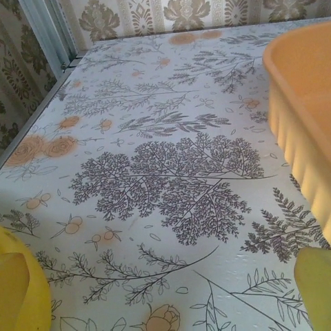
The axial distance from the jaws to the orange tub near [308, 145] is 6 cm.
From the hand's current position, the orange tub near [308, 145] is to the right.
